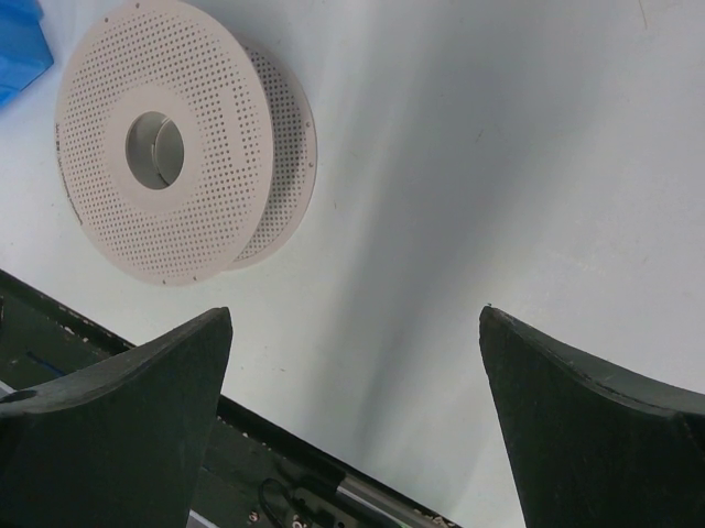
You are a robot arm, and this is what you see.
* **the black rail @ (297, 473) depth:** 39.2 cm.
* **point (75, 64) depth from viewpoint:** 31.7 cm.
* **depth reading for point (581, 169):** 27.2 cm.
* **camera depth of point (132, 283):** 42.6 cm.
